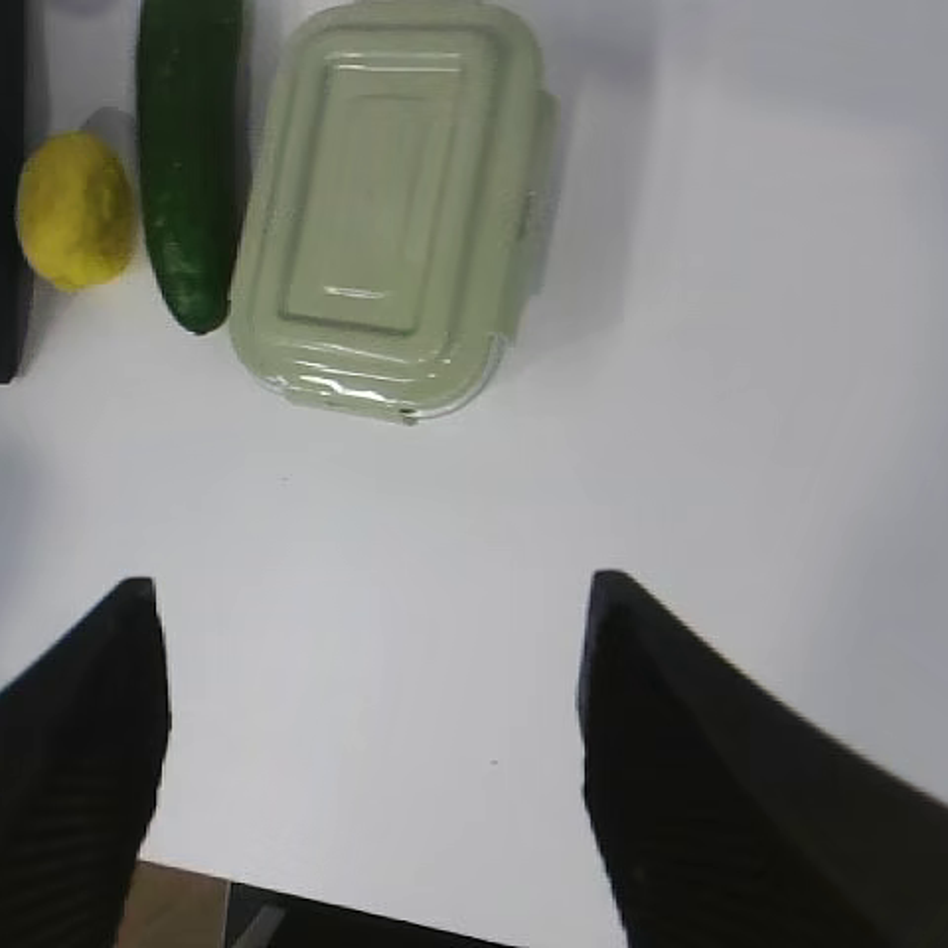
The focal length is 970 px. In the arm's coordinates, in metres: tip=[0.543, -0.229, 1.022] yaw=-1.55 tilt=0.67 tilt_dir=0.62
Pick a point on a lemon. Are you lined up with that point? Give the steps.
Lemon: at (79, 208)
Where the gripper would land, going straight down: (638, 579)
Error right in the image: about -0.219 m
Error up in the image: about 0.156 m
Image right, in the arm's axes = (cos(yaw), sin(yaw)) = (cos(-1.55), sin(-1.55)) = (0.021, -1.000)
Image up, in the arm's axes = (-sin(yaw), cos(yaw)) = (1.000, 0.021)
Move = error right * image right + error up * image up = -0.219 * (0.021, -1.000) + 0.156 * (1.000, 0.021) = (0.151, 0.222) m
New position = tip + move = (0.543, -0.229) + (0.151, 0.222) = (0.694, -0.007) m
Length of the move = sqrt(0.151^2 + 0.222^2) = 0.268 m
Lined up (within 0.02 m)? 0.268 >= 0.02, so no
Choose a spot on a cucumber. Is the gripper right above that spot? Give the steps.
Cucumber: at (188, 147)
Where the gripper would land, going straight down: (638, 579)
Error right in the image: about -0.165 m
Error up in the image: about 0.173 m
Image right, in the arm's axes = (cos(yaw), sin(yaw)) = (cos(-1.55), sin(-1.55)) = (0.021, -1.000)
Image up, in the arm's axes = (-sin(yaw), cos(yaw)) = (1.000, 0.021)
Move = error right * image right + error up * image up = -0.165 * (0.021, -1.000) + 0.173 * (1.000, 0.021) = (0.170, 0.169) m
New position = tip + move = (0.543, -0.229) + (0.170, 0.169) = (0.713, -0.060) m
Length of the move = sqrt(0.170^2 + 0.169^2) = 0.240 m
Lined up (within 0.02 m)? 0.240 >= 0.02, so no
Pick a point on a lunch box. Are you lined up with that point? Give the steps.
Lunch box: at (392, 196)
Where the gripper would land, going straight down: (638, 579)
Error right in the image: about -0.068 m
Error up in the image: about 0.131 m
Image right, in the arm's axes = (cos(yaw), sin(yaw)) = (cos(-1.55), sin(-1.55)) = (0.021, -1.000)
Image up, in the arm's axes = (-sin(yaw), cos(yaw)) = (1.000, 0.021)
Move = error right * image right + error up * image up = -0.068 * (0.021, -1.000) + 0.131 * (1.000, 0.021) = (0.130, 0.071) m
New position = tip + move = (0.543, -0.229) + (0.130, 0.071) = (0.673, -0.158) m
Length of the move = sqrt(0.130^2 + 0.071^2) = 0.148 m
Lined up (within 0.02 m)? 0.148 >= 0.02, so no
